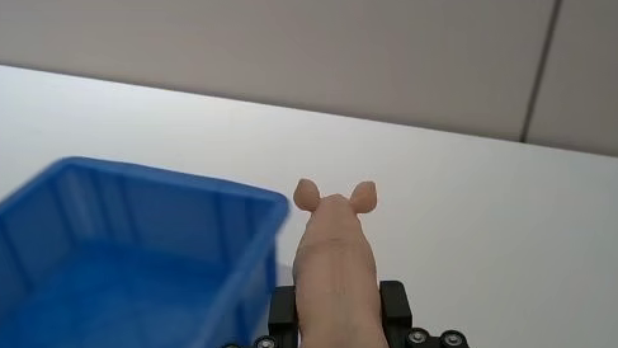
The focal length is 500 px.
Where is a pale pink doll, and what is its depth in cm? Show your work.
Location: (336, 272)
Edges: (296, 293), (378, 293)
Apparent size = 378 − 296 = 82 px
Real size ≈ 2.7 cm
Distance = focal length × real size / apparent size = 500 × 2.7 / 82 = 16.5 cm
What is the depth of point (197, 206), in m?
0.339
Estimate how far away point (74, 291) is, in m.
0.342
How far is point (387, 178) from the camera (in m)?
0.471
